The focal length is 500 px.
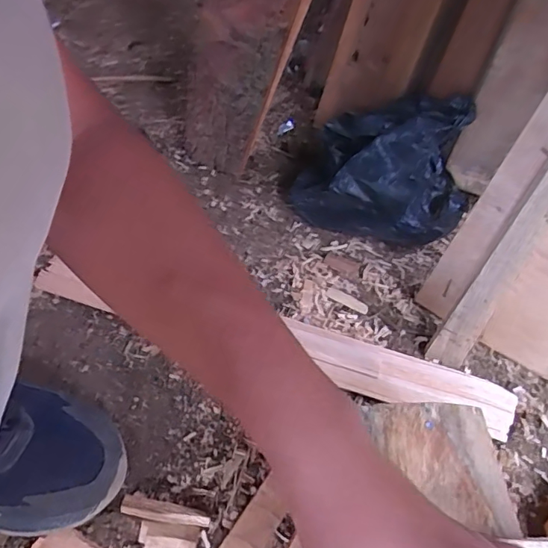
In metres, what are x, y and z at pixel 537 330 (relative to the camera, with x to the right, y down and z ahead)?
(0.261, 0.056, 0.493)

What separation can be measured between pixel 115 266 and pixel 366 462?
16.3 cm

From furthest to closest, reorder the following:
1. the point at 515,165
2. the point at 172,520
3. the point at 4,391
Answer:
the point at 515,165 → the point at 172,520 → the point at 4,391

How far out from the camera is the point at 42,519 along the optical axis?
0.387 metres

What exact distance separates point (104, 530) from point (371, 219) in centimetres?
42.4

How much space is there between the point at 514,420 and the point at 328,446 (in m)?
0.341

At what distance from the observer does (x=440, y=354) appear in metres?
0.504

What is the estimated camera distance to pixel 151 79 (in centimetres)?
82.3

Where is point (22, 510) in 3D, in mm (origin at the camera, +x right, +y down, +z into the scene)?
(-192, 180, 381)

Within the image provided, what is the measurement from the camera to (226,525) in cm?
41.1

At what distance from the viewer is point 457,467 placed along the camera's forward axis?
32.9cm

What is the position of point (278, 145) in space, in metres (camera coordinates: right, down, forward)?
(0.006, -0.186, 0.722)

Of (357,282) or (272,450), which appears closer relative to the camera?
(272,450)

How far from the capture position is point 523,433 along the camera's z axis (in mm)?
469

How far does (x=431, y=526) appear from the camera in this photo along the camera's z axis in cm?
20.4

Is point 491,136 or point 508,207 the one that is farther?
point 491,136

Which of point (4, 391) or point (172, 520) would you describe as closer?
point (4, 391)

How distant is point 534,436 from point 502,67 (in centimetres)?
39.0

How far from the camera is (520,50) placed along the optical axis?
52.9 cm

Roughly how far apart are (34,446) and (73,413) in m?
0.038

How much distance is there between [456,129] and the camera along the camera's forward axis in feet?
1.784

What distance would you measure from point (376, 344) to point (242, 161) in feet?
0.969

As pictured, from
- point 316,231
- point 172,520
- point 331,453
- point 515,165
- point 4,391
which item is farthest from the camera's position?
point 316,231
